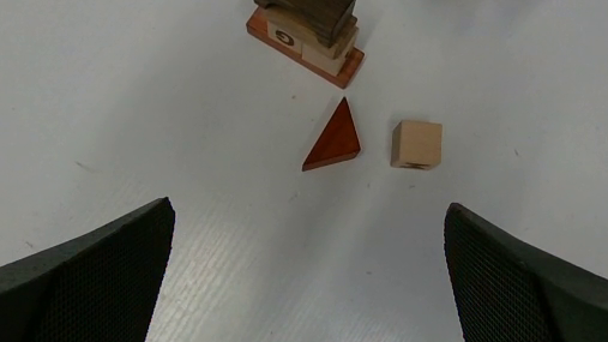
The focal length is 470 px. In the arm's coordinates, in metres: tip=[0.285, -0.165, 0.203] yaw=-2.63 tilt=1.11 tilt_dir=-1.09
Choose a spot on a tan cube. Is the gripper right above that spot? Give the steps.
Tan cube: at (416, 144)
Where the gripper would land: (302, 238)
Offset right in the image ~ 0.079 m
Offset up in the image ~ 0.065 m
Image right, in the arm's axes = (cos(yaw), sin(yaw)) = (cos(-2.63), sin(-2.63)) = (-0.872, -0.490)
Image up, in the arm's axes = (-sin(yaw), cos(yaw)) = (0.490, -0.872)
Move = offset right * image right + offset up * image up = 0.079 * (-0.872, -0.490) + 0.065 * (0.490, -0.872) = (-0.037, -0.095) m
Target = tip + move = (0.285, -0.165) + (-0.037, -0.095) = (0.248, -0.260) m
Distance to move = sqrt((-0.037)**2 + (-0.095)**2) = 0.102 m
Lined up (within 0.02 m)? 0.102 >= 0.02, so no
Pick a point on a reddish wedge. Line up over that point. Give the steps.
Reddish wedge: at (332, 138)
Where the gripper would land: (302, 238)
Offset right in the image ~ 0.019 m
Offset up in the image ~ 0.067 m
Image right, in the arm's axes = (cos(yaw), sin(yaw)) = (cos(-2.63), sin(-2.63)) = (-0.872, -0.490)
Image up, in the arm's axes = (-sin(yaw), cos(yaw)) = (0.490, -0.872)
Move = offset right * image right + offset up * image up = 0.019 * (-0.872, -0.490) + 0.067 * (0.490, -0.872) = (0.016, -0.068) m
Target = tip + move = (0.285, -0.165) + (0.016, -0.068) = (0.301, -0.233) m
Distance to move = sqrt(0.016**2 + (-0.068)**2) = 0.070 m
Lined up already (within 0.02 m)? 0.070 >= 0.02, so no
